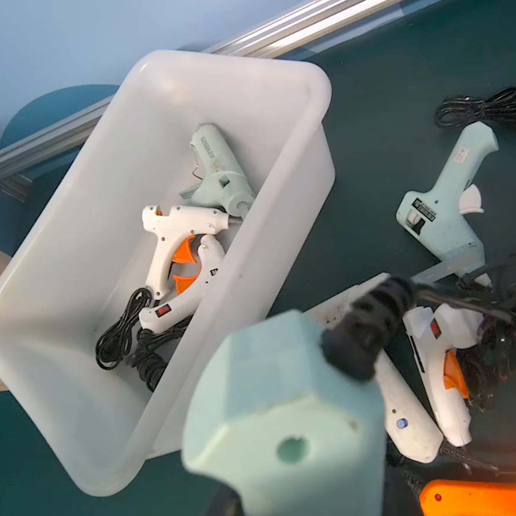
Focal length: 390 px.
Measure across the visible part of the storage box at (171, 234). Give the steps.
Actual size: about 39.5 cm
Opposite edges: (44, 436), (281, 61)
Size in pixels = sqrt((281 - 44)^2 + (436 - 61)^2) = 444 px
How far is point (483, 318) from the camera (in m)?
0.286
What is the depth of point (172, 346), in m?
0.456
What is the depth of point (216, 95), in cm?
47.4
